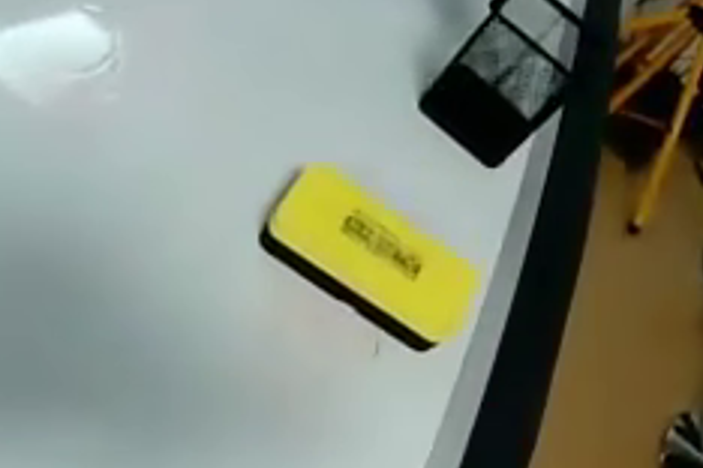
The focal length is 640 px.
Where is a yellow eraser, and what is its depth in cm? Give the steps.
Location: (340, 235)
Opposite edges: (282, 196), (461, 322)
Size in pixels = sqrt((461 - 282)**2 + (322 - 196)**2) = 219 px
Real size ~ 11.2 cm
Depth = focal length * real size / size in pixels = 640 * 11.2 / 219 = 32.7 cm
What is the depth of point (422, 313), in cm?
31.8
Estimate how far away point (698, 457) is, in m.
1.448
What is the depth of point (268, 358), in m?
0.295
